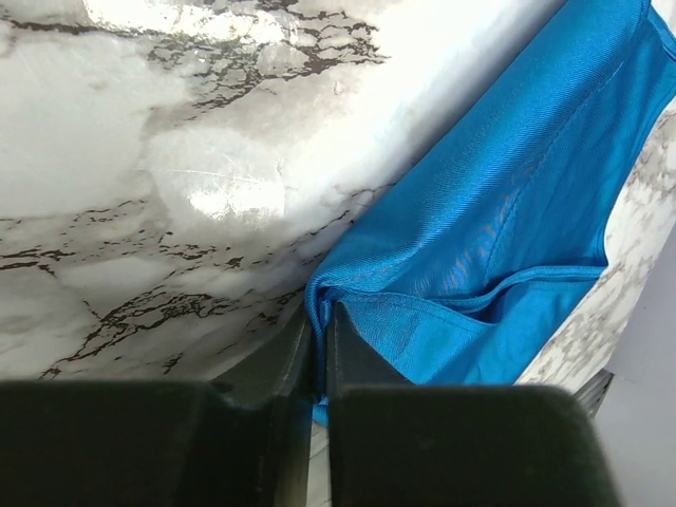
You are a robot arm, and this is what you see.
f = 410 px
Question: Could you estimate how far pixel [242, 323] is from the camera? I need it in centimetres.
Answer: approximately 13.6 cm

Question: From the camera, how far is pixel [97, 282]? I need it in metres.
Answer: approximately 0.101 m

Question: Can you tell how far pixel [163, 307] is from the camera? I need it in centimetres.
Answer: approximately 11.5 cm

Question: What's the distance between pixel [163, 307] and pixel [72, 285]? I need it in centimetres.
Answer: approximately 2.4 cm

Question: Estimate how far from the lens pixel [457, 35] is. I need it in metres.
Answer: approximately 0.144 m

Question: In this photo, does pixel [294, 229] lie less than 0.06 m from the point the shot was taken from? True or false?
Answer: false

